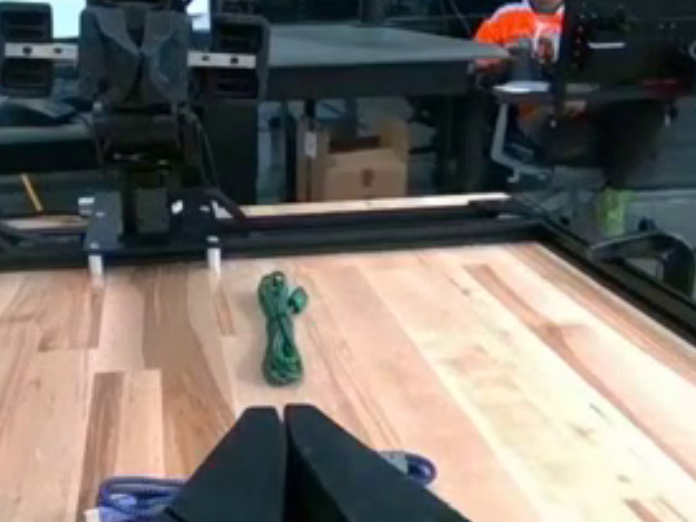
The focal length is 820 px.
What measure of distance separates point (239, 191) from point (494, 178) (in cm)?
265.1

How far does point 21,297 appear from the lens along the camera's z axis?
642mm

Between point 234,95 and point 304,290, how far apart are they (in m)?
0.170

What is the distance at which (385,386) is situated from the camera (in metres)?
0.521

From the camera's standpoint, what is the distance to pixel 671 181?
12.747 feet

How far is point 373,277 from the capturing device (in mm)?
703

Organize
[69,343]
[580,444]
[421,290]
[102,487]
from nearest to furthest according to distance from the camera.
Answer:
[102,487]
[580,444]
[69,343]
[421,290]

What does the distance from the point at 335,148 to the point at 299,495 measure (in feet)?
10.668

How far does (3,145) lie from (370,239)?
53.2cm

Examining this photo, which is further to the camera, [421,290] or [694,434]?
[421,290]

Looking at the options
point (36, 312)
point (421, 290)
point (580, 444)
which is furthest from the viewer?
point (421, 290)

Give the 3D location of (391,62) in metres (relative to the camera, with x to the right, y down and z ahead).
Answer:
(0.051, -0.262, 1.117)

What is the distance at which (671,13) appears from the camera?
92.87 inches

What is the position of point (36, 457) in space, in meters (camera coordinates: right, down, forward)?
(-0.171, 0.108, 0.424)

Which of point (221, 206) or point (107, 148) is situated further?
point (221, 206)

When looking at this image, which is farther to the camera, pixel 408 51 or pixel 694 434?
pixel 408 51

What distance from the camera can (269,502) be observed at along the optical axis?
74 millimetres

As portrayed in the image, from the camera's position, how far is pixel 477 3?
366.0cm

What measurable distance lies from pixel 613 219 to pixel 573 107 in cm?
89.9

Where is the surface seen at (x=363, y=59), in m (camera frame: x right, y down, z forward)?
(0.015, -0.267, 1.115)

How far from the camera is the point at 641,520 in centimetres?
40.4

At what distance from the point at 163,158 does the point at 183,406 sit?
12.06 inches

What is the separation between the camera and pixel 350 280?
27.62 inches
